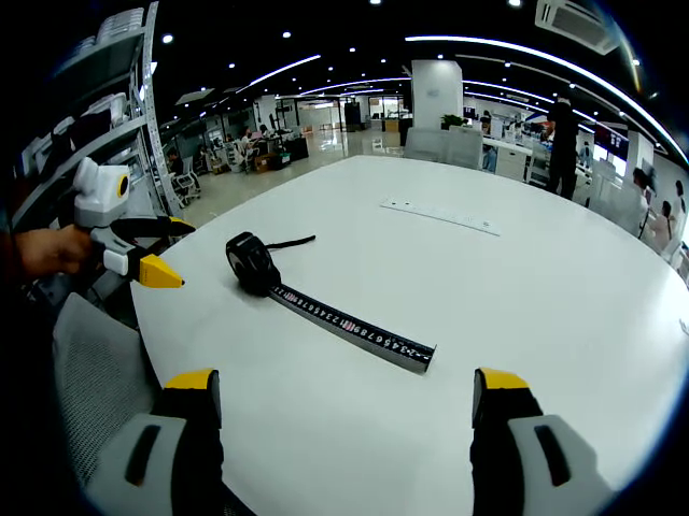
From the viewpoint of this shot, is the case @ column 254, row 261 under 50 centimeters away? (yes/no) Yes.
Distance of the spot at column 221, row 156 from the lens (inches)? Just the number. 178
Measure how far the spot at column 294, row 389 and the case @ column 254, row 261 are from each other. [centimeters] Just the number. 18
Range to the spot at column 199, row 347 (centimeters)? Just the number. 25
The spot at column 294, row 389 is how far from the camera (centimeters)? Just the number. 21
